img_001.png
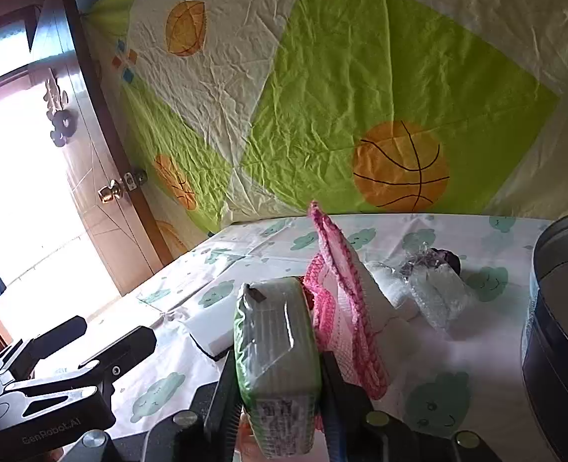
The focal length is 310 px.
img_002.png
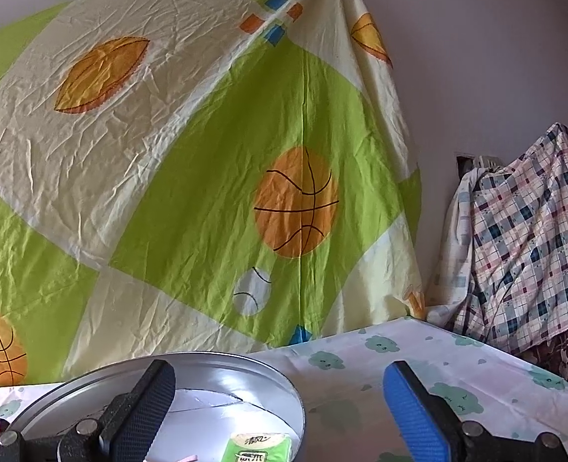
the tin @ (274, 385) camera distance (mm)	257
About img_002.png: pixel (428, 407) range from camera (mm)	75
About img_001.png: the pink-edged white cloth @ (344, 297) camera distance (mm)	144
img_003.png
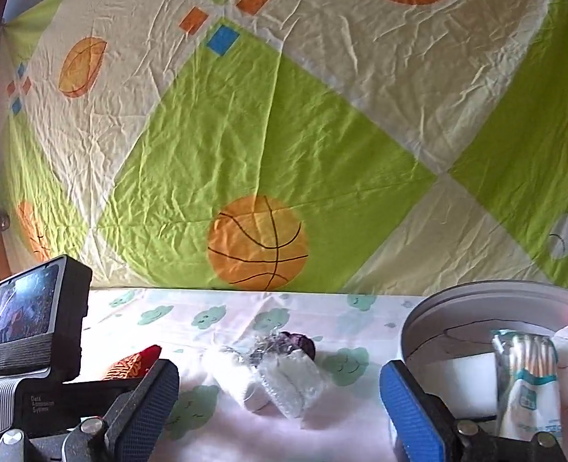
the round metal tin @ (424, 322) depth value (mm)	250
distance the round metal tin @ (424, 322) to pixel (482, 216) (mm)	202
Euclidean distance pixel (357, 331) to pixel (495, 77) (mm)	369
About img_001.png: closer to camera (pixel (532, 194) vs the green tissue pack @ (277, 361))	green tissue pack @ (277, 361)
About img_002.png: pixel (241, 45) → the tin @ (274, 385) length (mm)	476
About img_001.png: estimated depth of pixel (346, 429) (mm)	67
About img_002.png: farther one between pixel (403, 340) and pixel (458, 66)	pixel (458, 66)
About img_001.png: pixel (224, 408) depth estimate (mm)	77
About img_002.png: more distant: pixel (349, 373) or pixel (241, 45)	pixel (241, 45)
